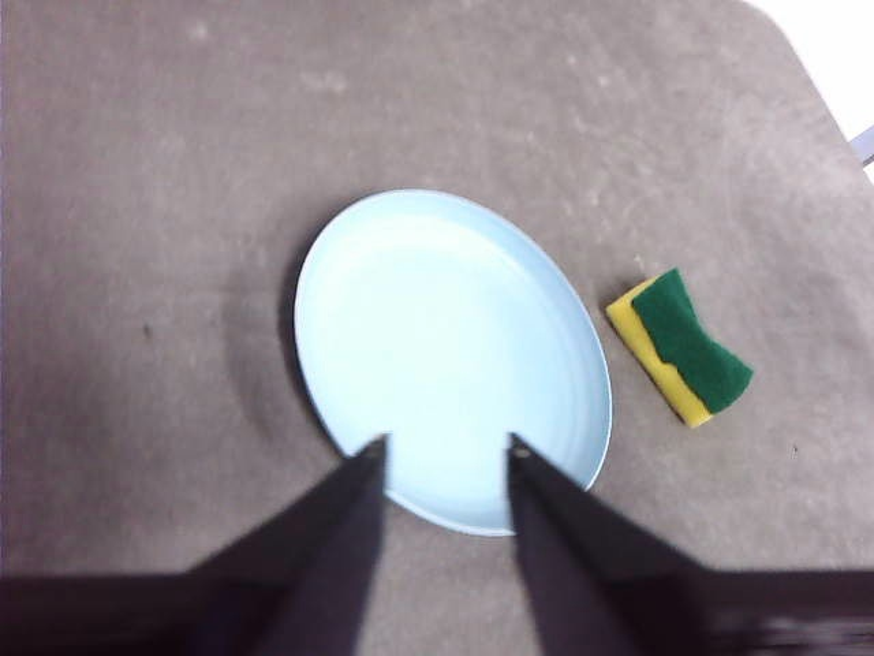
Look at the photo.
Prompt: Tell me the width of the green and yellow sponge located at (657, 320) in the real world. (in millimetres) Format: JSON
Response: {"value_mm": 48}

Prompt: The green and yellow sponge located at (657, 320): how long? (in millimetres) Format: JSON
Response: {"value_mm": 105}

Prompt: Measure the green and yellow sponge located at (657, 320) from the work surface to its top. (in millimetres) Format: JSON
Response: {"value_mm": 46}

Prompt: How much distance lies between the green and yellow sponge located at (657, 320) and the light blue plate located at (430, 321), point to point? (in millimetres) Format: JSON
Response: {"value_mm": 181}

